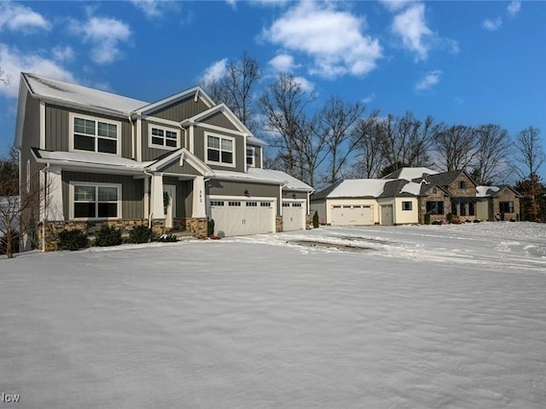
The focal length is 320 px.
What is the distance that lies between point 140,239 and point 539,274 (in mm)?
13617

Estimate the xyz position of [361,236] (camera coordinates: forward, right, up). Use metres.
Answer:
(19.72, 5.43, -1.97)

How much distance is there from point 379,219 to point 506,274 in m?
25.5

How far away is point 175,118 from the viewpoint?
17.4 m

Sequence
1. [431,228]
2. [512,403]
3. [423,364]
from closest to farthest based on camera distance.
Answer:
[512,403], [423,364], [431,228]

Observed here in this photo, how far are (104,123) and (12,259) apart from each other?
7.59 m

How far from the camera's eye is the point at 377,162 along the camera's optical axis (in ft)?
157

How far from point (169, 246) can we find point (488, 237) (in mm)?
19873

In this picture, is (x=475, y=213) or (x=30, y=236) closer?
(x=30, y=236)

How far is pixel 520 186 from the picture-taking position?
4069 centimetres

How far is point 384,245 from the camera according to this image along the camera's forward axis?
15.9 meters

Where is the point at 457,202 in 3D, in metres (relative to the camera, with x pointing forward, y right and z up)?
(34.10, 19.47, 0.25)

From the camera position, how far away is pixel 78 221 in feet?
42.6

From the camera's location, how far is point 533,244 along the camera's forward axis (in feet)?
58.0

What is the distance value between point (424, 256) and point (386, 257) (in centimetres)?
177

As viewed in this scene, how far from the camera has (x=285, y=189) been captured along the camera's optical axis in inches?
864

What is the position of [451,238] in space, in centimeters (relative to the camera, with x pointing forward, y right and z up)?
(1956, 1082, -207)

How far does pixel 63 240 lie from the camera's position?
468 inches

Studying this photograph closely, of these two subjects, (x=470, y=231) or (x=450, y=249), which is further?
(x=470, y=231)

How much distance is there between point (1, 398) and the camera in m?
2.63

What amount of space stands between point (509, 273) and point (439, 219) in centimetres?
2579

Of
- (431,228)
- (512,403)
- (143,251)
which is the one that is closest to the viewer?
(512,403)
